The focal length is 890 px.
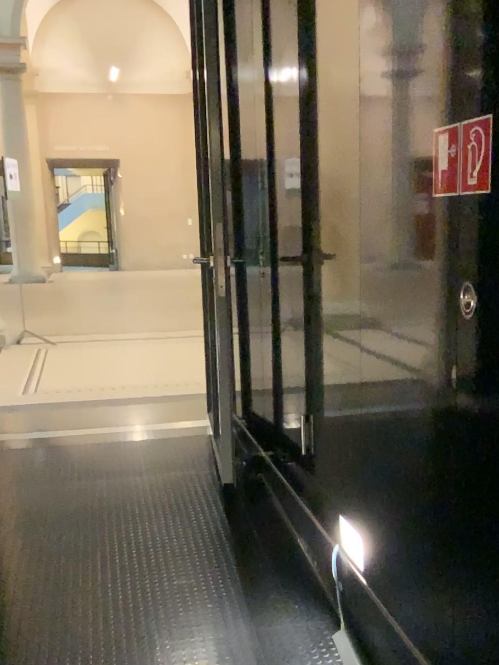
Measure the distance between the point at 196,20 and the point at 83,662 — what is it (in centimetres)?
276

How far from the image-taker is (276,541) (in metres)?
3.71

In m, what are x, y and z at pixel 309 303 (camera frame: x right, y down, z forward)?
(0.27, -0.13, 4.09)

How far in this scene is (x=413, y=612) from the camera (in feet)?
7.81

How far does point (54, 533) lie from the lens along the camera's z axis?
12.5 ft

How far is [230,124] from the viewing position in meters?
4.56

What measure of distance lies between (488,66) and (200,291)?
10.0ft

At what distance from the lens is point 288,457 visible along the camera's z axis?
419 cm

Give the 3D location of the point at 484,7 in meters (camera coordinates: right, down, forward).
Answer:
(0.46, -0.63, 1.75)

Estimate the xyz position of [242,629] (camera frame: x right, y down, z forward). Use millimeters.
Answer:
(-25, 1002, 2947)

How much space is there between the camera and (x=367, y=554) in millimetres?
2824

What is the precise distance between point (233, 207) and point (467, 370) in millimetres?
2848

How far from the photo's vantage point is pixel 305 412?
13.7 ft

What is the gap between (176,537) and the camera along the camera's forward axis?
376 centimetres

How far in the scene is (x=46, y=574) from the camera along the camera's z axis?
11.1ft
